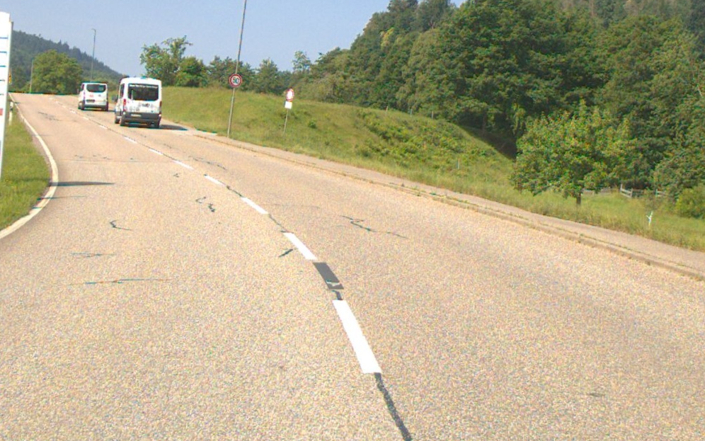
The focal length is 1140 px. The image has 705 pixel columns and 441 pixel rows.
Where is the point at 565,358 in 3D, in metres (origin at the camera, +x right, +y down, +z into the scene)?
(1.48, 0.91, 7.99)

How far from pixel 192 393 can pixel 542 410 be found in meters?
2.05

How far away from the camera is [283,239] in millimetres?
15494

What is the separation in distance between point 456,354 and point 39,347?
9.67 ft

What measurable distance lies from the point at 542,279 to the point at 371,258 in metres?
2.50

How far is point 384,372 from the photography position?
748 centimetres

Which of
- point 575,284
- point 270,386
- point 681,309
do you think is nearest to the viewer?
point 270,386

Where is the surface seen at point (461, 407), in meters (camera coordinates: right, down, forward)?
(0.64, 1.03, 6.72)

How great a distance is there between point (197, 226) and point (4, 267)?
482 cm

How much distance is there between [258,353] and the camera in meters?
8.04

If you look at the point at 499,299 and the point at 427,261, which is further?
the point at 427,261

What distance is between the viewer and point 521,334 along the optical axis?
349 inches

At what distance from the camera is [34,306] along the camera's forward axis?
9.86m

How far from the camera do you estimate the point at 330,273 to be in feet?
39.4

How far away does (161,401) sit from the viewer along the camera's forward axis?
6764 mm

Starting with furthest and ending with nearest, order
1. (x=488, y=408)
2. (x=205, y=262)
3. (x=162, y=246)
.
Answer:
1. (x=162, y=246)
2. (x=205, y=262)
3. (x=488, y=408)

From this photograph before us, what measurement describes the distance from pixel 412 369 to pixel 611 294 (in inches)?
159

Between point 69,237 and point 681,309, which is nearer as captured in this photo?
point 681,309

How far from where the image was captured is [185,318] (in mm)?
9306

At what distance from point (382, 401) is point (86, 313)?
366 cm

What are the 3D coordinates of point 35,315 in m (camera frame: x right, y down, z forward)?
(-2.60, 0.73, 9.41)

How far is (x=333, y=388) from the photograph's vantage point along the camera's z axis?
705cm

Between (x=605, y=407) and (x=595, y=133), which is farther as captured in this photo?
(x=595, y=133)
